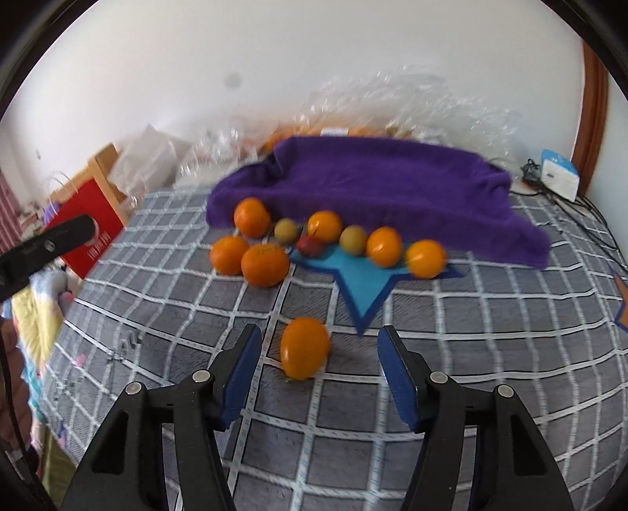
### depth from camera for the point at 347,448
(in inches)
4.5 in

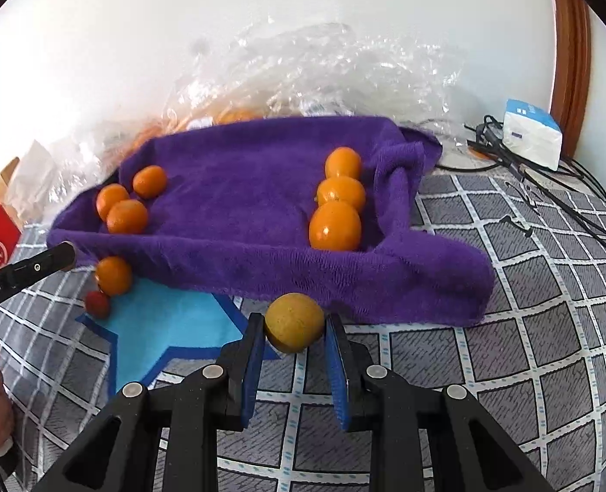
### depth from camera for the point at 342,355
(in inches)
3.4 in

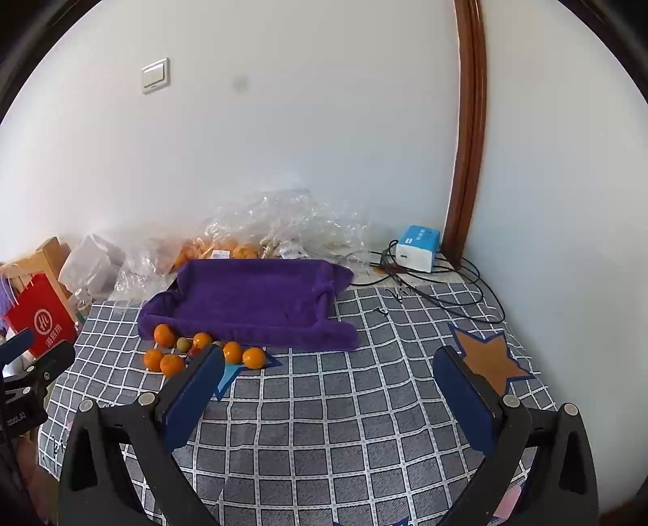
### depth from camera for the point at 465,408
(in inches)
2.9 in

